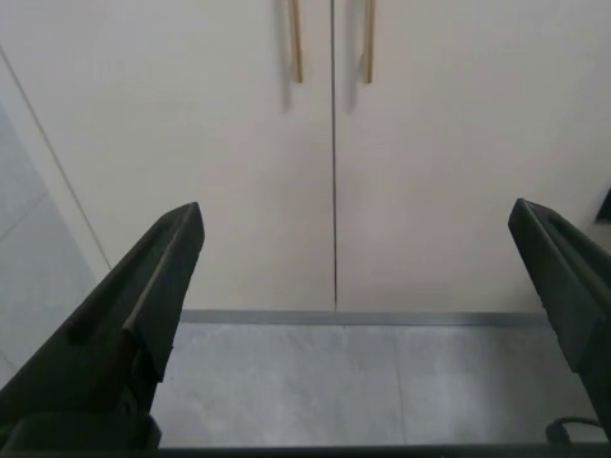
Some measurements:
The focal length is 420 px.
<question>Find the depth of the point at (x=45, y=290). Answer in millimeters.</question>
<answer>571 mm</answer>
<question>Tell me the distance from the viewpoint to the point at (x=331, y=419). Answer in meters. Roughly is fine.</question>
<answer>0.67 m</answer>
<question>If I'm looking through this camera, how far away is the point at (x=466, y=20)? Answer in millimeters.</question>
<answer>395 mm</answer>
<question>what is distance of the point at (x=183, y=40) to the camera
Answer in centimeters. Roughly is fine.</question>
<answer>43 cm</answer>
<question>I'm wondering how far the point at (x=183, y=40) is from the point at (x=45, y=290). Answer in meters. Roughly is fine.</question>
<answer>0.38 m</answer>
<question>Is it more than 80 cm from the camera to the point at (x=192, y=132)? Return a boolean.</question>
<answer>false</answer>
